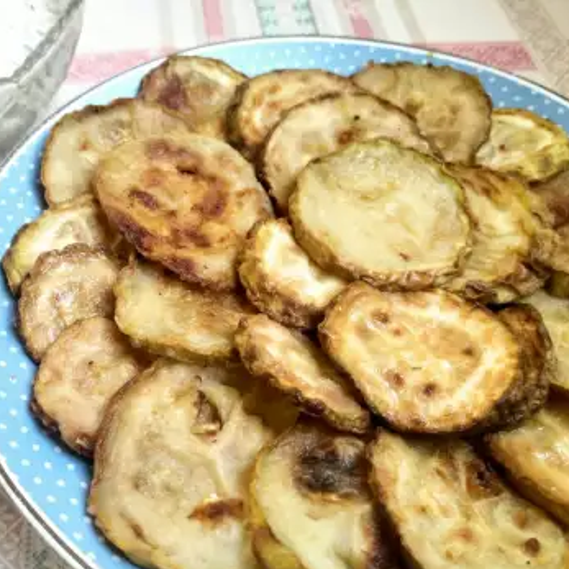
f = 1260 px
quick check: the fried zucchini slice at (422,356) or point (396,79) closer to cam? Answer in a sentence. The fried zucchini slice at (422,356) is closer.
Give me the range from the camera to point (12,438). Tell me briefly. Roughly 38 cm.
Point (400,92) — depth? Tell me briefly. Looks like 48 cm.
What's the camera's distance to point (74,135)? Tell me briefly. Around 47 cm.
The fried zucchini slice at (422,356) to point (74,135), how far? Tell me briefly. Around 16 cm.
I'm wondering how far point (12,438) is from point (400,92). Tell me briefly. Around 21 cm.
